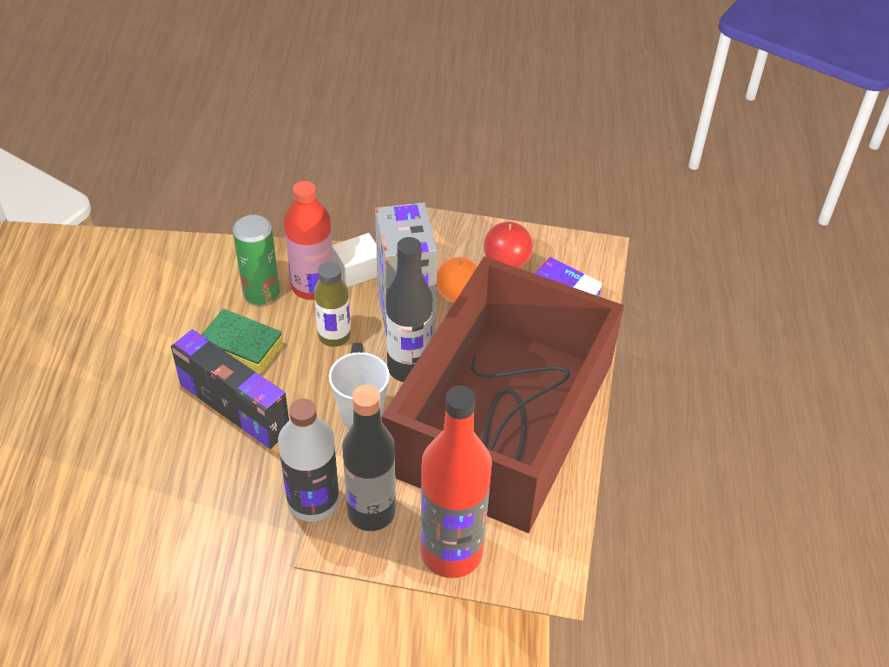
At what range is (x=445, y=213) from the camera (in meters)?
1.751

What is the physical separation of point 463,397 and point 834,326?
1.859 meters

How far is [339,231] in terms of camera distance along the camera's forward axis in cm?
292.0

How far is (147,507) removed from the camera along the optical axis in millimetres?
1395

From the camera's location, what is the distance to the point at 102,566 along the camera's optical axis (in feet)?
4.396

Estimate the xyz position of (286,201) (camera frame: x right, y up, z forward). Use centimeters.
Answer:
(-41.9, 34.8, 298.8)

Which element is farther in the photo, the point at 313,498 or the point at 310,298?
the point at 310,298

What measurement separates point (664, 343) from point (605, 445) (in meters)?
0.346

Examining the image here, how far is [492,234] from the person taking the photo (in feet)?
5.374

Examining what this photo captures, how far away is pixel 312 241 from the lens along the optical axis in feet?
5.054

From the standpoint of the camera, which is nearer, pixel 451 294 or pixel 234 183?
pixel 451 294

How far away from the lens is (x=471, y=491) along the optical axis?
1.204 metres

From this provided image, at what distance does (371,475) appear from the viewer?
128.6cm

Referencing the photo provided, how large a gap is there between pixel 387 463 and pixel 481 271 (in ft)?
1.107

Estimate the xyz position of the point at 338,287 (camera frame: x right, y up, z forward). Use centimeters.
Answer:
(-14.1, 6.0, 149.8)

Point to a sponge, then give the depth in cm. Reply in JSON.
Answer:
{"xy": [245, 339], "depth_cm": 153.9}

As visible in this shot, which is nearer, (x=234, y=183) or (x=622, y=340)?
(x=622, y=340)

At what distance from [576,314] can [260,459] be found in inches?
17.93
